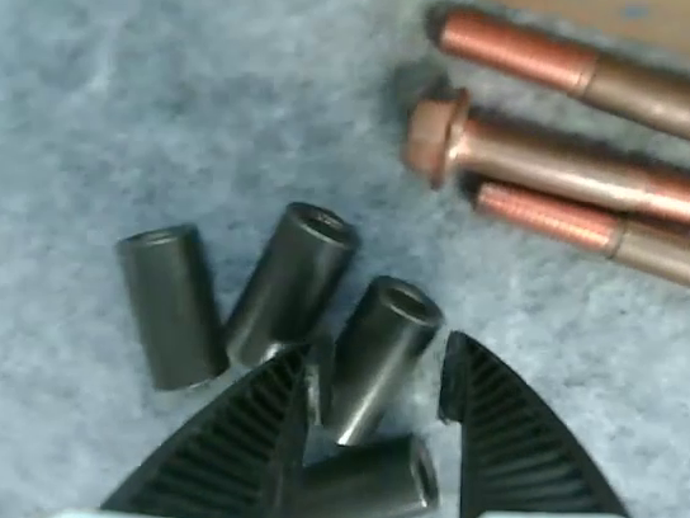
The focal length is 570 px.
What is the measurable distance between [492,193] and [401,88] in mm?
29

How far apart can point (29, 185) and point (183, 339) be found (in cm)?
5.3

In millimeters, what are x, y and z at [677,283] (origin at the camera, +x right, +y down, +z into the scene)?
(71, 5, 119)

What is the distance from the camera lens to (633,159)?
11.3 centimetres

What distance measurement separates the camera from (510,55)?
10.6 centimetres

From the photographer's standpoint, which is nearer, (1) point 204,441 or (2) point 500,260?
(1) point 204,441

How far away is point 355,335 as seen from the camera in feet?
0.403

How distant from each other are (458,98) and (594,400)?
2.97 inches

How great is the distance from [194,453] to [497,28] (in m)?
0.092

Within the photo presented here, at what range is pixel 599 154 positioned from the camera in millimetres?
111

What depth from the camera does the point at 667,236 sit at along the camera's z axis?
10.9 cm

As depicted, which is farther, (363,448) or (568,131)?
(363,448)

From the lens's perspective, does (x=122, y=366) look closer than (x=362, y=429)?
No

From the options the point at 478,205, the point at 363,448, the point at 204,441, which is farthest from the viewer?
the point at 363,448

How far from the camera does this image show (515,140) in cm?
10.8

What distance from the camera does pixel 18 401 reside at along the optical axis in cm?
15.5

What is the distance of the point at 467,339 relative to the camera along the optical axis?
12.3cm

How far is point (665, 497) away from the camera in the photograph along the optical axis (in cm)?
13.3

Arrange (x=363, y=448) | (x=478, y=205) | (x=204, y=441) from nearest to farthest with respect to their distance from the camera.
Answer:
(x=204, y=441) → (x=478, y=205) → (x=363, y=448)

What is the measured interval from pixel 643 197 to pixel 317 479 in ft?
0.310

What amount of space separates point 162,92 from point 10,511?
0.412 feet

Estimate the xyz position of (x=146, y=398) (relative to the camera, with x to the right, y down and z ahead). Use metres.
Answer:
(-0.050, 0.035, 0.149)

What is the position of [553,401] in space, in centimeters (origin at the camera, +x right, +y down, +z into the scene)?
(4.8, 3.3, 13.1)
